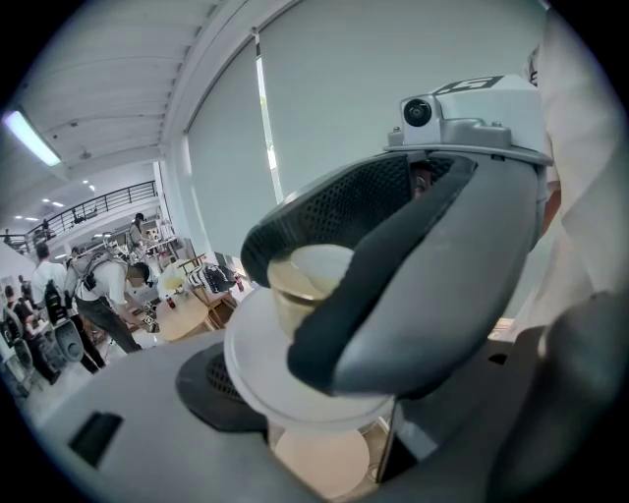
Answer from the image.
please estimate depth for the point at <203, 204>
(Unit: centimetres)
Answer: The point at <203, 204> sits about 158.6 centimetres away.
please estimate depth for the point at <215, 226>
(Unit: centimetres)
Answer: Roughly 154.5 centimetres.
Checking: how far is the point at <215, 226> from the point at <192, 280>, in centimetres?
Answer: 69.8 centimetres or so.
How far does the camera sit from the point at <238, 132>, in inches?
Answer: Somewhere near 33.0 inches.
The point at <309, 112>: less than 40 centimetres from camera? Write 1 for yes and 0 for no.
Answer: 0
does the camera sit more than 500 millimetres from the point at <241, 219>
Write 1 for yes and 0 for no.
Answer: 1
